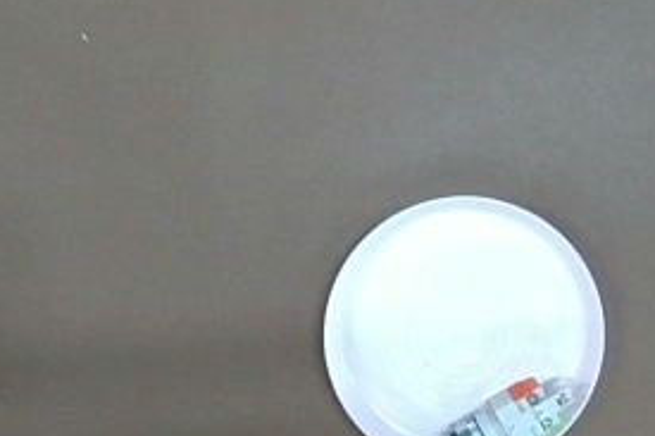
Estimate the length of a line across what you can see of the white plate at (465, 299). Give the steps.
Real span ≈ 15.6 cm
Opposite edges: (342, 274), (548, 378)
Span in the image = √((548 - 342)² + (378 - 274)²) = 231 px
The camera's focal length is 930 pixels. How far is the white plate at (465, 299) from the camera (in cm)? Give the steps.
Distance from the camera = focal length × real span / span in the image = 930 × 15.6 / 231 = 62.8 cm
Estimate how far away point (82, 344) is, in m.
0.629
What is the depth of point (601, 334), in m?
0.607
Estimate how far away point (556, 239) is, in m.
0.610
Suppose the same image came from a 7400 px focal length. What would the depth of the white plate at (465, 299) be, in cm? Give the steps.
Distance from the camera = focal length × real span / span in the image = 7400 × 15.6 / 231 = 499.7 cm
